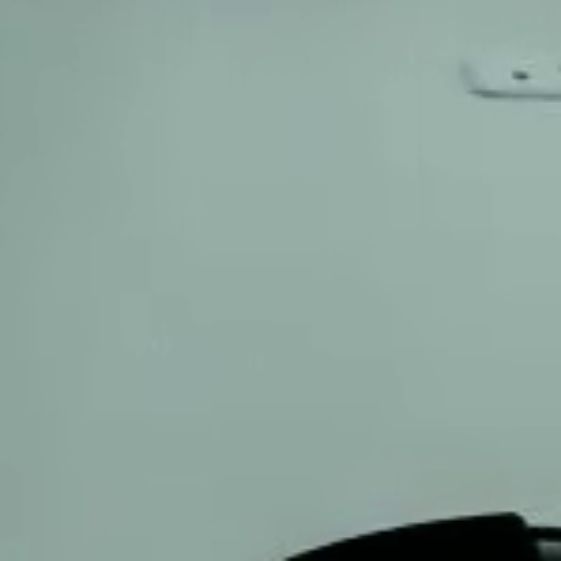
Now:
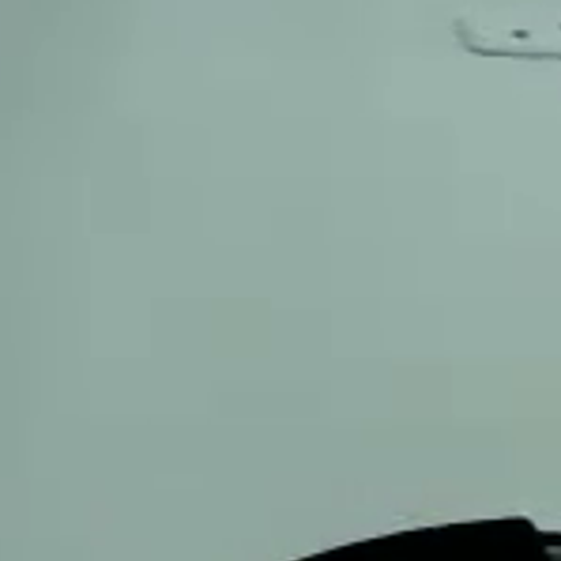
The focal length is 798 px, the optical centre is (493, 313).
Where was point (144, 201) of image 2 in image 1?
[157, 238]
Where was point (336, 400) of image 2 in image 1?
[351, 432]
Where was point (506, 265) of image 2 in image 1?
[518, 299]
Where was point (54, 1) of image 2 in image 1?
[64, 45]
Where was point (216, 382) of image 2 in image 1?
[229, 414]
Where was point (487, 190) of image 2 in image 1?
[498, 226]
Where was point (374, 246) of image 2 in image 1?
[386, 281]
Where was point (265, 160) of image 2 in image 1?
[276, 198]
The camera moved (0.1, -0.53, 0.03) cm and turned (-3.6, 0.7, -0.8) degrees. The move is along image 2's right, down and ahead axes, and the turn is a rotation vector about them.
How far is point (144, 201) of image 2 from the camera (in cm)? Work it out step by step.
Match in image 1: (157, 238)
Lens distortion: too large to triangulate
Estimated depth ≈ 26.9 cm
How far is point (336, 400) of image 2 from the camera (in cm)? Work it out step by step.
Match in image 1: (351, 432)
Lens distortion: small
With the camera's turn undone = (351, 432) rotated by (3.6, -0.7, 0.8) degrees = (341, 379)
Disparity in y = 379 - 400 = -21 px
Pixels from centre = 379 - 313 = 66 px
Depth = (focal length × move down - pixels from centre × move ahead) / disparity = (798 × (-0.53) - 66 × 0.03) / (-21) = (-422.94 - 1.98) / (-21) = -424.92 / (-21) = 20.2 cm
